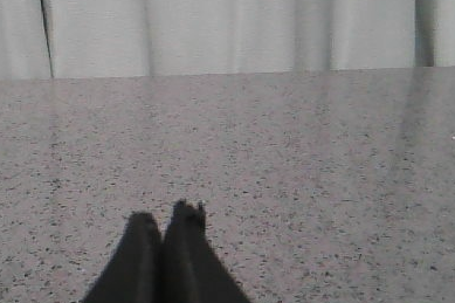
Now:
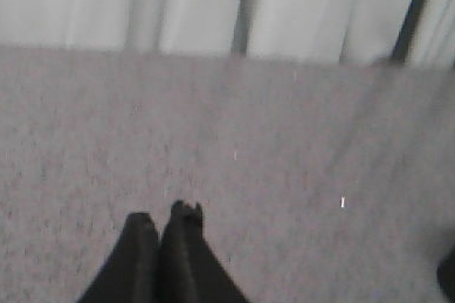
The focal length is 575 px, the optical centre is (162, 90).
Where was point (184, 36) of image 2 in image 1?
[358, 52]
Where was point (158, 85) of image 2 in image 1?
[339, 93]
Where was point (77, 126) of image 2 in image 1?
[258, 124]
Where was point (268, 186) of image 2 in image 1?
out of view
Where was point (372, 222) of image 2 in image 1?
out of view
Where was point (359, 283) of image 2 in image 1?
out of view
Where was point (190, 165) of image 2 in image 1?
[397, 146]
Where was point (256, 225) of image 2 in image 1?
out of view
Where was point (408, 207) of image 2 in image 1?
out of view
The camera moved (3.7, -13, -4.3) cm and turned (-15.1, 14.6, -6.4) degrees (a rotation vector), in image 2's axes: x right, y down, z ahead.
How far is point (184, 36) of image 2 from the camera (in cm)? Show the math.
In image 1: (358, 52)
Lens distortion: small
Corrected for the turn = (358, 52) rotated by (15.1, -14.6, 6.4) degrees = (221, -86)
Shift in y = -86 - 36 = -122 px
Pixels from centre = -86 - 90 = -176 px
Depth = (focal length · move down - pixels from centre · move ahead) / shift = (575 · (-13) - (-176) · (-4.3)) / (-122) = (-7475 - 756.8) / (-122) = -8231.8 / (-122) = 67.5 cm
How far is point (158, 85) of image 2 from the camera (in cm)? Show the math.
In image 1: (339, 93)
Lens distortion: small
Corrected for the turn = (339, 93) rotated by (15.1, -14.6, 6.4) degrees = (197, -47)
Shift in y = -47 - 85 = -132 px
Pixels from centre = -47 - 90 = -137 px
Depth = (focal length · move down - pixels from centre · move ahead) / shift = (575 · (-13) - (-137) · (-4.3)) / (-132) = (-7475 - 589.1) / (-132) = -8064.1 / (-132) = 61.1 cm
